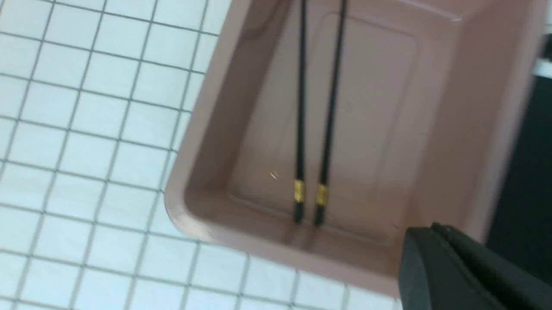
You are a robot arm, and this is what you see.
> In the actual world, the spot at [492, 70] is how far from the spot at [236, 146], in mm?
Approximately 226 mm.
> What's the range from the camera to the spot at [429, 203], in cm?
Approximately 34.2 cm.
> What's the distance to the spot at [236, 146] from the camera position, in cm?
Approximately 34.6 cm.
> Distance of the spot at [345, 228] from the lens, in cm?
Approximately 35.3 cm.
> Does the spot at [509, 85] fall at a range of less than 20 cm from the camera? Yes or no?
No.
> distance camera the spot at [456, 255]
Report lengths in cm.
Approximately 9.9 cm.
